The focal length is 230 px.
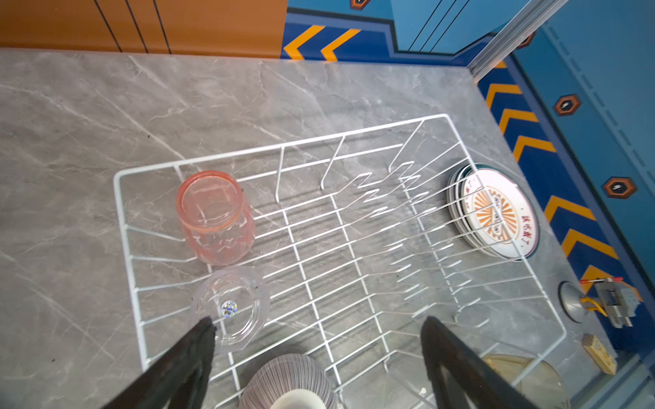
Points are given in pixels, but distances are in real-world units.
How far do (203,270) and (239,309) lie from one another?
129mm

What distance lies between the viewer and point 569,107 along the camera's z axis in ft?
1.739

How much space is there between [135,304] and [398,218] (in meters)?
0.381

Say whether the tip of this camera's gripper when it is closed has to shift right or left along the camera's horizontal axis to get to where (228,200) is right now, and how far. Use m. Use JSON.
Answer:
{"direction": "left", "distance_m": 0.091}

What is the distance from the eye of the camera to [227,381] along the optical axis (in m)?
0.276

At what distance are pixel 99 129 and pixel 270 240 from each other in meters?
0.281

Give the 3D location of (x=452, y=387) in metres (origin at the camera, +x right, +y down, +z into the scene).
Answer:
(0.047, 0.061, 0.080)

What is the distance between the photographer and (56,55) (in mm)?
337

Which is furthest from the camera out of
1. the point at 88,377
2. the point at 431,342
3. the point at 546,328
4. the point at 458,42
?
the point at 458,42

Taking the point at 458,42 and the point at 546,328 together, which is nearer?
the point at 546,328

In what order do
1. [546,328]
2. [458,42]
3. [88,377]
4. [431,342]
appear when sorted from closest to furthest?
[431,342] → [88,377] → [546,328] → [458,42]

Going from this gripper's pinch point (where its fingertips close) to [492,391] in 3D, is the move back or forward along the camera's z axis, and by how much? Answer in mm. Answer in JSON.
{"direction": "back", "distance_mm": 34}

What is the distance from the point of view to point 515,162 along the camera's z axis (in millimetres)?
579

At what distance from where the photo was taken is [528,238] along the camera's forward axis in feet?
1.470

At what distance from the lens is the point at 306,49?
1.598 feet

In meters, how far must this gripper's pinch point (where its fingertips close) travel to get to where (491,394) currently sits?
0.057

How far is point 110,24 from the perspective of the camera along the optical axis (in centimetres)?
35.0

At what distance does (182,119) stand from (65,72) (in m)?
0.166

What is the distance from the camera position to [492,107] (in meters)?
0.674

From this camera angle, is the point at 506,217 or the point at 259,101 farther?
the point at 506,217

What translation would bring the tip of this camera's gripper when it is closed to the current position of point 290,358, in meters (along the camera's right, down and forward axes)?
(-0.033, 0.121, 0.173)

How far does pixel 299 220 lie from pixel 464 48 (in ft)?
2.136

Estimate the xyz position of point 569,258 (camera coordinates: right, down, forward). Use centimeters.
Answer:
(62.3, 13.4, 57.0)

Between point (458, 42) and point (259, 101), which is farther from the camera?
point (458, 42)

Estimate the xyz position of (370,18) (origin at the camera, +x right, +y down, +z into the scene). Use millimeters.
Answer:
(106, -347, 467)

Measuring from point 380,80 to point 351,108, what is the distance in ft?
0.402

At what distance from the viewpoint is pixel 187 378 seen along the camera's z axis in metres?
0.075
